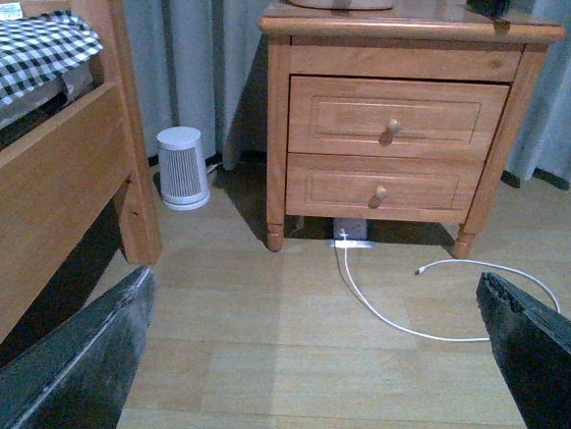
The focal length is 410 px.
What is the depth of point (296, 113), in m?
0.746
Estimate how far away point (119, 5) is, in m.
0.658
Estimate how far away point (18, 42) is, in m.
0.495
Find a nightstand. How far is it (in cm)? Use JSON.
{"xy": [393, 121], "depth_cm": 73.8}
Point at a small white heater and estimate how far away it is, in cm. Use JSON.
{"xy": [181, 166], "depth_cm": 101.9}
